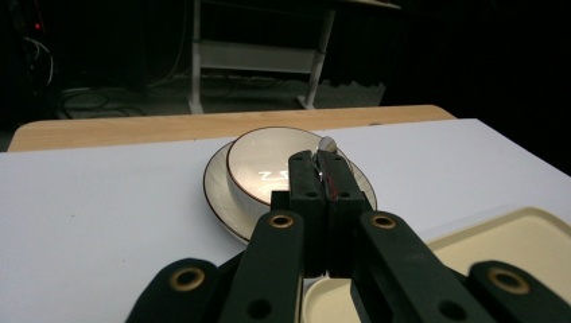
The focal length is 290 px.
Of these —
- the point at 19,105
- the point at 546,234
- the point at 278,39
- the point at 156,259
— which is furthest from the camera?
the point at 278,39

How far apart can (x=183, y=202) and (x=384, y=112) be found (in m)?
0.46

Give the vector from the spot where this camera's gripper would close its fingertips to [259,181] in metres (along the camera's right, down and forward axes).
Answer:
(-0.035, 0.013, 0.172)

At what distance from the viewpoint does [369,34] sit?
201.3 cm

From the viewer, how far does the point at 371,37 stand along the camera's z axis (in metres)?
2.02

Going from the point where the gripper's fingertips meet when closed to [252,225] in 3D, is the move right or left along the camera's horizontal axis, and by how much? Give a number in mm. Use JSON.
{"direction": "left", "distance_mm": 37}

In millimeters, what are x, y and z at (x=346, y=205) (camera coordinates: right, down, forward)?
(17, 12, 78)

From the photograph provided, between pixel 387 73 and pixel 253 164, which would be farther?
pixel 387 73

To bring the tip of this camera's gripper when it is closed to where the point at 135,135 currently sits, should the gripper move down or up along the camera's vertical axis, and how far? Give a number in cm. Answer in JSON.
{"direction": "up", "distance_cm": 4.2}

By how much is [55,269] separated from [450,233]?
1.185 ft

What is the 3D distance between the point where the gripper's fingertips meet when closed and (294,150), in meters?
0.19

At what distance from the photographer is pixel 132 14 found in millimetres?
1182

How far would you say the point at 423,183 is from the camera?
398 mm

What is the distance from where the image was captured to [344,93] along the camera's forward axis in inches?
83.57

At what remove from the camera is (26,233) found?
23.7 centimetres

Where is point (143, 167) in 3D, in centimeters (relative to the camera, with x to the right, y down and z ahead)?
(-15.6, 0.7, 32.2)

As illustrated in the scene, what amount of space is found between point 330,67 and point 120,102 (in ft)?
4.52

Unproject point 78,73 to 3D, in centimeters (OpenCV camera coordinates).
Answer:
(-102.8, -43.9, 144.6)

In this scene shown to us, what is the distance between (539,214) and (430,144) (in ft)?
0.56

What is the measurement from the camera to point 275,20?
166.2 cm

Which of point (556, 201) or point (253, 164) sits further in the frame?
point (556, 201)

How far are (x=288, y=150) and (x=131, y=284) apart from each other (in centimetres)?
17.9

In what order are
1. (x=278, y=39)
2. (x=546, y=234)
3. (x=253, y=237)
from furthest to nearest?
(x=278, y=39), (x=546, y=234), (x=253, y=237)

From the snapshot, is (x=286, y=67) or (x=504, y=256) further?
(x=286, y=67)

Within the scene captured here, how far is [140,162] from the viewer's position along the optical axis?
0.33 meters

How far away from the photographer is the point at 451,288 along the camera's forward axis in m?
0.05

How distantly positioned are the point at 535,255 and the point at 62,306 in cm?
45.4
